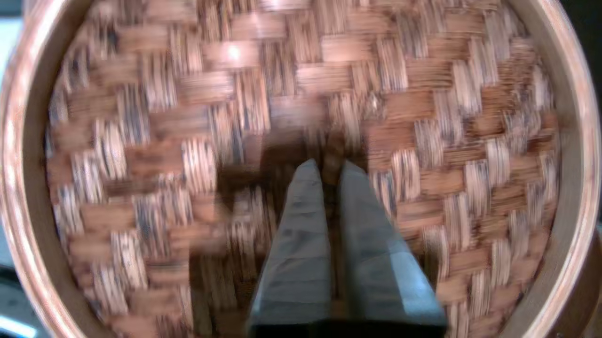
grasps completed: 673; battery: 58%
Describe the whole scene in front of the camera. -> A round, woven brown surface with a pale rim fills most of the view. The gripper's grey fingers reach over it from the bottom edge, and a dark shadow falls on the weave. The image is rather blurry.
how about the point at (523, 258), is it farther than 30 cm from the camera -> No
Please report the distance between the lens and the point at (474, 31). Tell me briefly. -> It's 15.0 cm away.
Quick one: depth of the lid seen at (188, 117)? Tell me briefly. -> I'd estimate 13.2 cm.
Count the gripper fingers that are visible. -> Two gripper fingers are visible.
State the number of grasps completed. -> 673 grasps have been completed.
